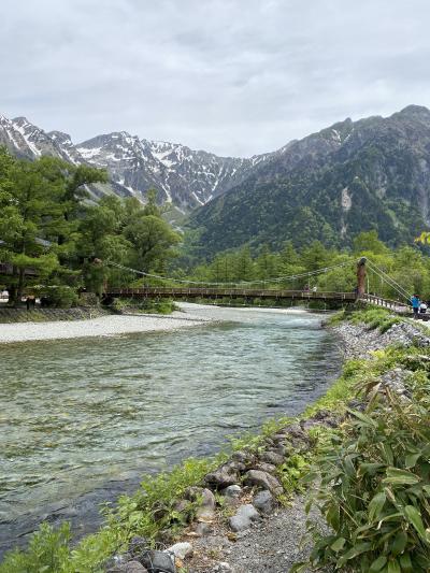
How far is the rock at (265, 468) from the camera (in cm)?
571.5
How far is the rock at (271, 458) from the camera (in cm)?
601.6
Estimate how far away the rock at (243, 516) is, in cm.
452.0
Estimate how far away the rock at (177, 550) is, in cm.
388.9
